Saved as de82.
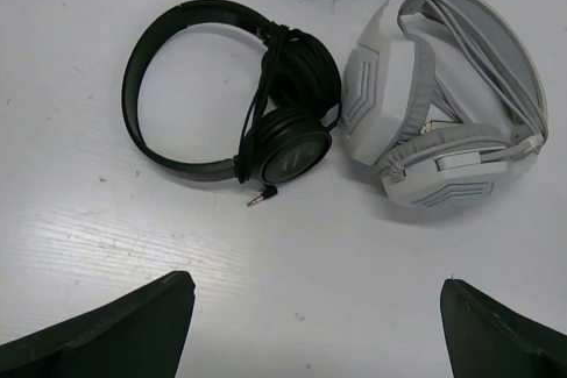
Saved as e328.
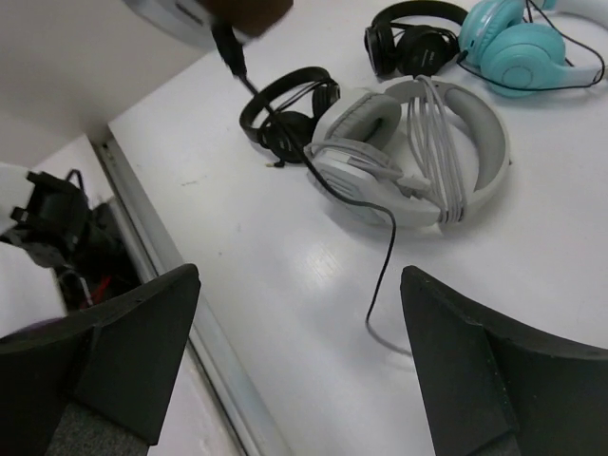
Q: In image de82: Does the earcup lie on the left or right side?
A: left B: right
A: B
